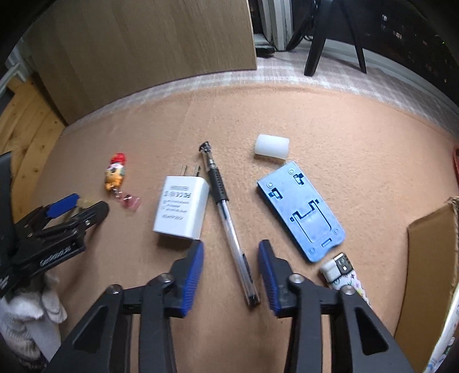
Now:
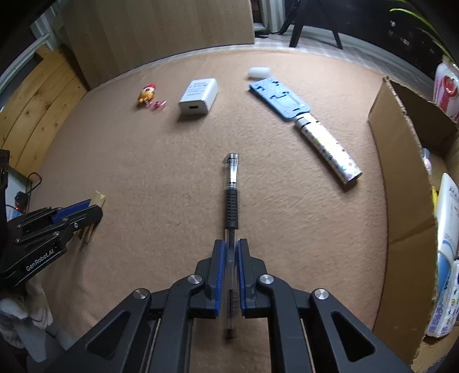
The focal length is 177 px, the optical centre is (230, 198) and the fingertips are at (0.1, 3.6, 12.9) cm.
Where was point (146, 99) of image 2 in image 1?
[113, 186]
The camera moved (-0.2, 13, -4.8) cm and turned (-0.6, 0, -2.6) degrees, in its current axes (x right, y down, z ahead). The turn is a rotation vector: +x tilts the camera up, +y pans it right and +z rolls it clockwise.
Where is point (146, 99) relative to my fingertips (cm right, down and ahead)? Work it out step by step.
In image 1: (113, 186)
Lens distortion: too large to triangulate
Estimated depth: about 21.8 cm
Right of the camera: about -12.9 cm
Down from the camera: about -15.2 cm
Offset = (right, down, depth) - fingertips = (-12.9, -15.2, 21.8) - (0.1, 3.6, 12.9) = (-13.0, -18.8, 8.9) cm
Between the fingers? no
